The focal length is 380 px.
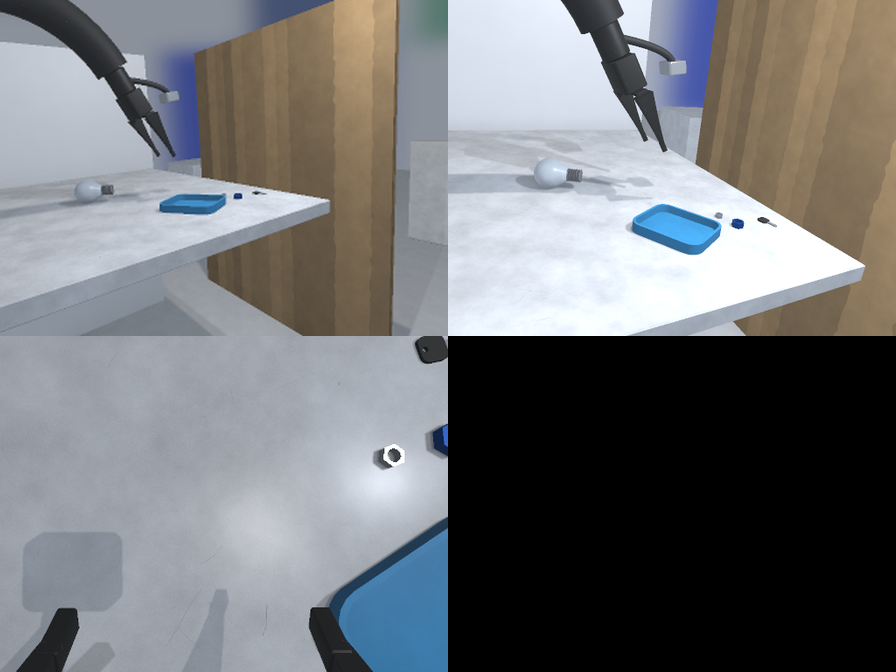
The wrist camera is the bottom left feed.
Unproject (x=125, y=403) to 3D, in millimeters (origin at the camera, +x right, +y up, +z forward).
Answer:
(-64, 65, 237)

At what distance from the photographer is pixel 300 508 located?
0.799ft

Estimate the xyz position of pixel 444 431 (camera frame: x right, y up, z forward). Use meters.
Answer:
(0.138, 0.047, 0.248)

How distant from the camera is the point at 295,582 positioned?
0.782 ft

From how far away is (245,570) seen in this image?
23.6cm

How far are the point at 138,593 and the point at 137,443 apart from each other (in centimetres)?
9.1

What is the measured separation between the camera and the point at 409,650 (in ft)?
0.785

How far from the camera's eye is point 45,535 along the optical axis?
8.82 inches

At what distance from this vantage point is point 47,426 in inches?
9.06

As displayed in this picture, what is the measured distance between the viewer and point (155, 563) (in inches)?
9.05

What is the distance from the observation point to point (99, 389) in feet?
0.775

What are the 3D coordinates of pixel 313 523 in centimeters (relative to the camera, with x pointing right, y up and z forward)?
(5.6, -1.1, 24.3)

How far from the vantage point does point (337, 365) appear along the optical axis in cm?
25.6
